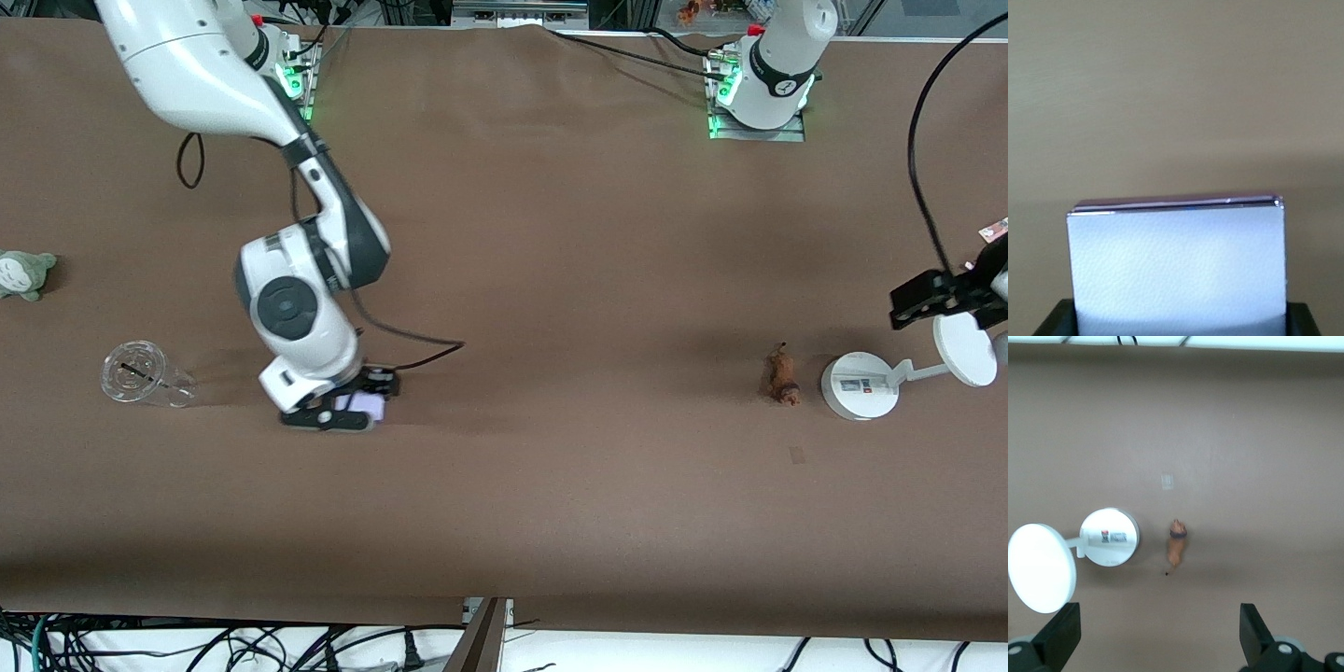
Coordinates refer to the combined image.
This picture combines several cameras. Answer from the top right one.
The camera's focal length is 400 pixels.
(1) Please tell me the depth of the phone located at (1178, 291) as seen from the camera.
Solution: That's 5.3 inches.
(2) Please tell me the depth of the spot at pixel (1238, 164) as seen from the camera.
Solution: That's 9.0 inches.
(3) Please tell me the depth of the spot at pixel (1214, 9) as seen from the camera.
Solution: That's 8.7 inches.
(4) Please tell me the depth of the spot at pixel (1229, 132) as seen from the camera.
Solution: That's 8.9 inches.
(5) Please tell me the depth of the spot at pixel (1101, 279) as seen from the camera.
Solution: That's 5.4 inches.
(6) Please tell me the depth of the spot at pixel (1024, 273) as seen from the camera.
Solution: That's 9.6 inches.
